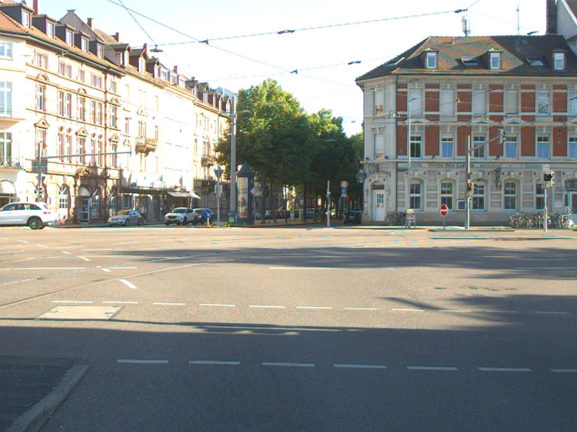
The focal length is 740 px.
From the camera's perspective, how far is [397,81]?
191 feet

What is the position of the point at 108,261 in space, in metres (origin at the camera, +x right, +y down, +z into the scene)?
(-4.35, 1.06, 17.78)

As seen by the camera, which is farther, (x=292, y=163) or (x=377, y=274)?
(x=292, y=163)

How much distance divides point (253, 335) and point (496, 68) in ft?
180

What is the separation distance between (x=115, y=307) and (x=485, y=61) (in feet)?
180

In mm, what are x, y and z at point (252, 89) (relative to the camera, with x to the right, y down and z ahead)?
(-3494, -11542, 70630)

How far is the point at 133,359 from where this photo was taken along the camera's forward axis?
23.0 feet

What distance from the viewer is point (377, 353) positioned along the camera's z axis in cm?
771

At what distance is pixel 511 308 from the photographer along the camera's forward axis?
11.2 meters

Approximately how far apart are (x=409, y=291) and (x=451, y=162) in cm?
4715

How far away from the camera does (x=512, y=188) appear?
59.6 meters

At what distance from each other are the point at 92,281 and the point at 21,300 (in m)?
2.89

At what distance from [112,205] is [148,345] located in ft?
224

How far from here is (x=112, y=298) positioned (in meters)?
11.0

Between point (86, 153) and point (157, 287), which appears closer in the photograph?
point (157, 287)

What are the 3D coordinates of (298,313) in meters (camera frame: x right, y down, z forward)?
(0.14, 1.26, 10.15)

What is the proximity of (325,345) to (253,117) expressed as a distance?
2378 inches

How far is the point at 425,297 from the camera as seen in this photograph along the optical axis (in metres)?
12.4

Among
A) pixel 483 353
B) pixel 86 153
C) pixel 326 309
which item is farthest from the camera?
pixel 86 153

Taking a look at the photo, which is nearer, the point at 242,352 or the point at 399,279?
the point at 242,352

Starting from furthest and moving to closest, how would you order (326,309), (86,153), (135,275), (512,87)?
(86,153)
(512,87)
(135,275)
(326,309)

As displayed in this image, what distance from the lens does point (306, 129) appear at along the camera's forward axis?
7017 cm

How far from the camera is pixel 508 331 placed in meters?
9.29
